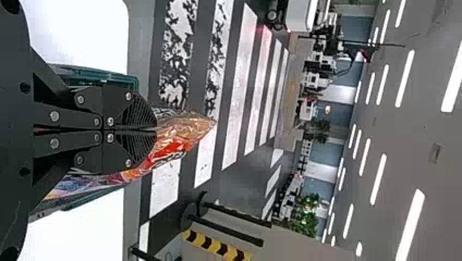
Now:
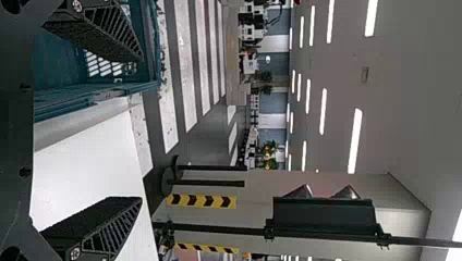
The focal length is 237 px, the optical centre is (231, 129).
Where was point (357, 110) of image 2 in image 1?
[419, 192]
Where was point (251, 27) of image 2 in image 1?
[315, 75]
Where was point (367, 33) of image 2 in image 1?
[444, 108]
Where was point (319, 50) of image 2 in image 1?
[386, 112]
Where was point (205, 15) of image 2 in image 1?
[268, 61]
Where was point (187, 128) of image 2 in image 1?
[224, 166]
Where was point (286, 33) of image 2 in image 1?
[353, 85]
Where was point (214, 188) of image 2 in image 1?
[231, 238]
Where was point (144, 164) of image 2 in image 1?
[168, 196]
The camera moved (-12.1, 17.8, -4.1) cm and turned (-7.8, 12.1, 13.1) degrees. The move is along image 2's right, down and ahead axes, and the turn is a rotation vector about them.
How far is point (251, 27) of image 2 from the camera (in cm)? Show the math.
Match in image 1: (315, 75)
Lens distortion: small
With the camera's turn undone = (315, 75) rotated by (7.8, -12.1, -13.1) degrees = (247, 31)
Parallax in x = 247 − 251 = -4 px, too small to triangulate
Estimated depth ≈ 841.3 cm
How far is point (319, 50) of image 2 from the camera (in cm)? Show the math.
Match in image 1: (386, 112)
Lens distortion: small
With the camera's turn undone = (386, 112) rotated by (7.8, -12.1, -13.1) degrees = (315, 56)
Parallax in y = 56 − 50 = 6 px, too small to triangulate
Estimated depth ≈ 674.1 cm
